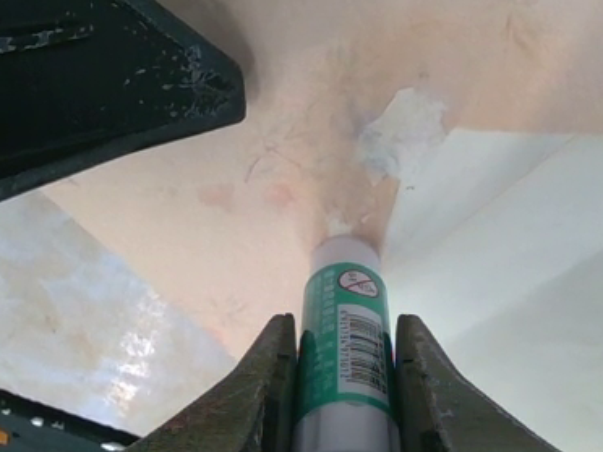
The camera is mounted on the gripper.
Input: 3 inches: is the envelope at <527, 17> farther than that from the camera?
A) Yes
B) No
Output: A
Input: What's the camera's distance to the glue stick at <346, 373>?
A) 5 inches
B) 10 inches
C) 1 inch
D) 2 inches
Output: A
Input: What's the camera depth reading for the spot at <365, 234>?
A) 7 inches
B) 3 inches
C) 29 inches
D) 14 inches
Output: A
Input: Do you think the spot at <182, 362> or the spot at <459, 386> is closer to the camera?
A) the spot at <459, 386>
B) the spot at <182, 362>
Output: A
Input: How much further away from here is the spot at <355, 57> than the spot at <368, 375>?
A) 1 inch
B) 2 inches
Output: A
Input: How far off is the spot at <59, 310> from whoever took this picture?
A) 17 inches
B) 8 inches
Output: B
